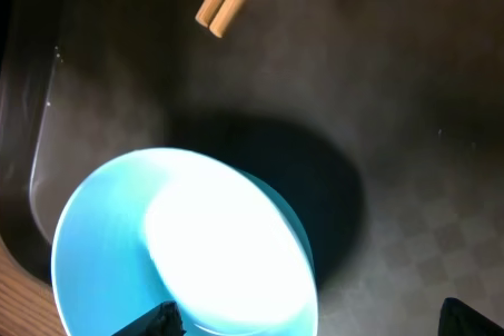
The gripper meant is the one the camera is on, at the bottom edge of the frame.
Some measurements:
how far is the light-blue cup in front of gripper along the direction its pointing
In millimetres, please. 72
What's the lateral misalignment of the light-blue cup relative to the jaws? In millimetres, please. left 97
